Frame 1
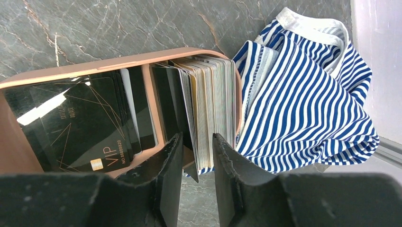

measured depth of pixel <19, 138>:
15.1 cm
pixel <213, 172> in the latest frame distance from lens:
26.2 cm
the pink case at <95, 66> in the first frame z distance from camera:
13.6 cm
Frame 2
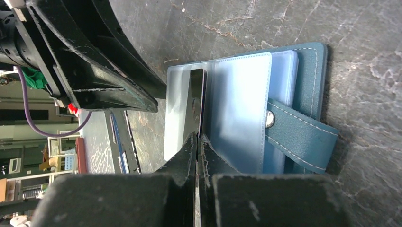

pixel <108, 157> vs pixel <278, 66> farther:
pixel <108, 157>
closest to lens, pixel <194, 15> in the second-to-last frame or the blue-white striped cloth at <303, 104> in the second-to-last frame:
pixel <194, 15> in the second-to-last frame
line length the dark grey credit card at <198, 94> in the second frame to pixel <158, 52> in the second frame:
12.4 cm
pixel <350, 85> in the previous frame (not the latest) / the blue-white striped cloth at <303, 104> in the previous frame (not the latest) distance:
12.1 cm
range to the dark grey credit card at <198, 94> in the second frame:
15.9 cm
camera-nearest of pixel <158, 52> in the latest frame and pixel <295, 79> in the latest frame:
pixel <295, 79> in the latest frame
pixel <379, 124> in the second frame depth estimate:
8.4 cm
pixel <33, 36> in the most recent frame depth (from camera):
16.6 cm
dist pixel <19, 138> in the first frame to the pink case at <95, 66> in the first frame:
8.2 cm
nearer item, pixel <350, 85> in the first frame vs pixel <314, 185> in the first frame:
pixel <314, 185> in the first frame
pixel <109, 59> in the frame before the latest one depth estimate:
16.1 cm
